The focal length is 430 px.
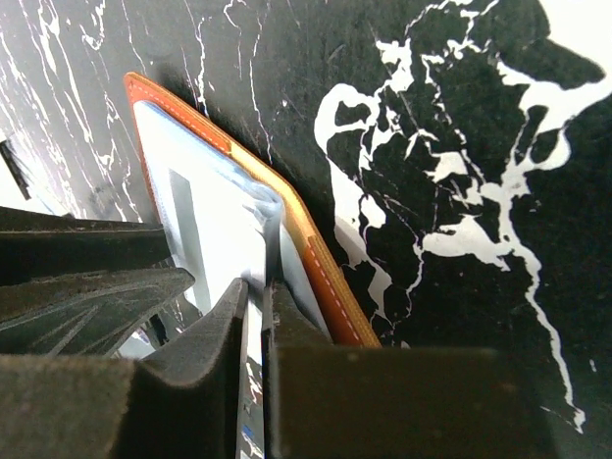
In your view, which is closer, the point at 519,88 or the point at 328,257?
the point at 519,88

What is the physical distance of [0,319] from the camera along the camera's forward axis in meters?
0.12

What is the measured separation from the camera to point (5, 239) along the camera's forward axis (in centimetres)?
14.3

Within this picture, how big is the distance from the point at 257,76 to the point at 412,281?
6.7 centimetres

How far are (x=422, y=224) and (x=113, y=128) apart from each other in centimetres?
17.7

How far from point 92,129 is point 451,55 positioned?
0.22 meters

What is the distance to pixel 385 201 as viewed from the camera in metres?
0.10

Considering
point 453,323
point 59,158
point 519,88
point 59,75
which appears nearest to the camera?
point 519,88

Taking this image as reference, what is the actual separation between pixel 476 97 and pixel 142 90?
0.414ft

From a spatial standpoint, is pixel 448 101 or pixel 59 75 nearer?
pixel 448 101

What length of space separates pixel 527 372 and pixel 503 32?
70 millimetres

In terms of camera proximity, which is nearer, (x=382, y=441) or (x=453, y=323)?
(x=382, y=441)

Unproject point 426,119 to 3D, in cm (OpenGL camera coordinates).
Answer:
(2.3, 2.1, -8.3)

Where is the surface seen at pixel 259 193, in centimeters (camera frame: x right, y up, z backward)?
(-1.4, 1.1, -12.6)

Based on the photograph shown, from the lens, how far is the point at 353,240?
0.12 metres

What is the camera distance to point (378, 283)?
11.8cm

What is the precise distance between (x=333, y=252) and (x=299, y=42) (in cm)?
5.8

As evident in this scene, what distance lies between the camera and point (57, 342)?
0.14 meters

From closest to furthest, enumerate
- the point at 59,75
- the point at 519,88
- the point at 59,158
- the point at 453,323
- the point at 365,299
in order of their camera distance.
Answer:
the point at 519,88
the point at 453,323
the point at 365,299
the point at 59,75
the point at 59,158

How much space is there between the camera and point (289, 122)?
0.370 feet

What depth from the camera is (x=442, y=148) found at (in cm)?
8.4

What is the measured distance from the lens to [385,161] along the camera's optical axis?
0.10m

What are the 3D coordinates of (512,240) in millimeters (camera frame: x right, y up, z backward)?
(39, -2, -83)
